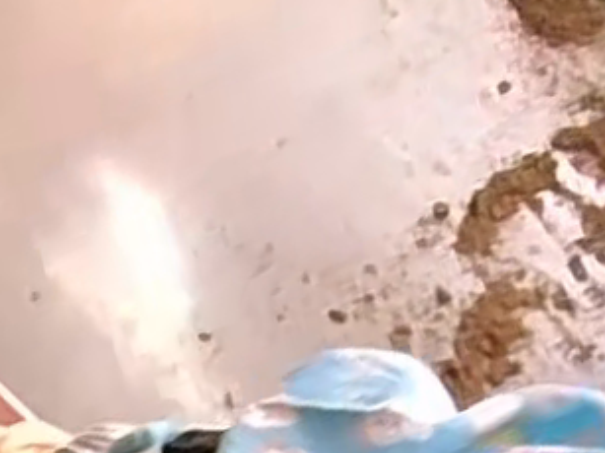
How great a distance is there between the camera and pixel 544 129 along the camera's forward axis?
32.10 inches

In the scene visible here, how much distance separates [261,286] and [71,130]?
0.542ft

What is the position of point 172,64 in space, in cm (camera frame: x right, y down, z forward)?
(-8.6, -10.7, 84.3)

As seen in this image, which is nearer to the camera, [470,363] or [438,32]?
[470,363]

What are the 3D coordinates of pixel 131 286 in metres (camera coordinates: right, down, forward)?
(-0.096, 0.034, 0.714)

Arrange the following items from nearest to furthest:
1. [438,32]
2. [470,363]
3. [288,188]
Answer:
[470,363]
[288,188]
[438,32]

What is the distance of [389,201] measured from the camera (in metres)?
0.769

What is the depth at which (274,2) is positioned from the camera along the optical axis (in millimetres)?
889

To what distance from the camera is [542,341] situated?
0.698 meters

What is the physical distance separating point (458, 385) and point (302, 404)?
1.130 feet

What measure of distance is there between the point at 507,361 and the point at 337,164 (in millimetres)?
171

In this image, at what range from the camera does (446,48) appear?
34.08 inches

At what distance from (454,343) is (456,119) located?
0.180 m

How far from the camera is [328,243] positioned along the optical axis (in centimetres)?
74.6

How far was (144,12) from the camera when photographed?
0.874 meters

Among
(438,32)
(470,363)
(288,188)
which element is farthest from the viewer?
(438,32)

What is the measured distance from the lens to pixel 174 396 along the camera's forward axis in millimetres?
677

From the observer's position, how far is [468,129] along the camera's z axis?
815 mm

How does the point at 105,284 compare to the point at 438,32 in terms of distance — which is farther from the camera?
the point at 438,32

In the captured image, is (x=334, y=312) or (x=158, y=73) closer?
(x=334, y=312)

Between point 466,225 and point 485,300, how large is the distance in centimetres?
5.7

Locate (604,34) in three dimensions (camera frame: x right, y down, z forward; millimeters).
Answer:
(199, -129, 888)

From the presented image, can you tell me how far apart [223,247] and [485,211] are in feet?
0.505
